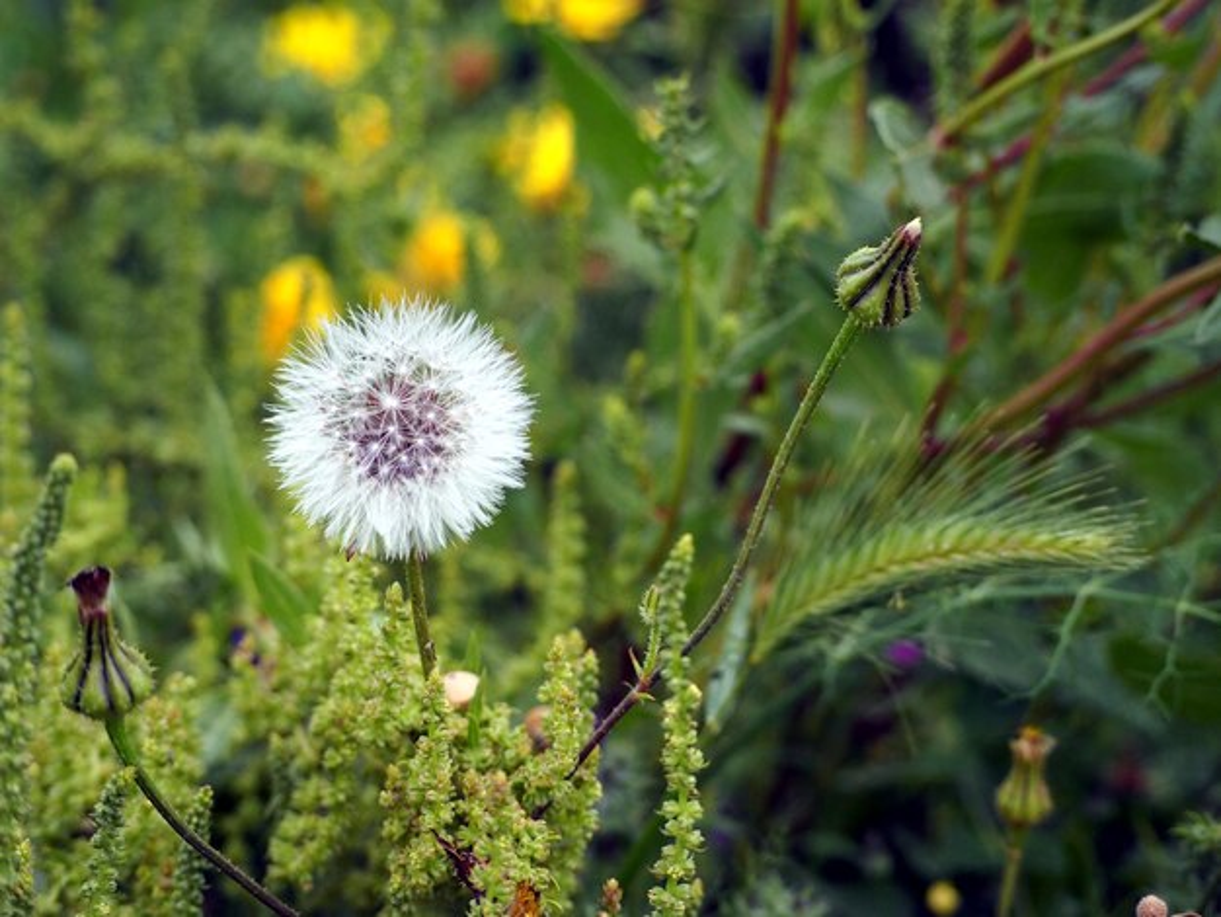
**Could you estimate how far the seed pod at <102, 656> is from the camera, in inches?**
13.3 inches

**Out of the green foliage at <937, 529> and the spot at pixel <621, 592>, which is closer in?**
the green foliage at <937, 529>

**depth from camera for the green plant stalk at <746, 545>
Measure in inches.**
14.0 inches

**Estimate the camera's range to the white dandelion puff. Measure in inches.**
14.4 inches

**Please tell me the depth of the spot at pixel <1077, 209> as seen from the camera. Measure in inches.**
21.1 inches

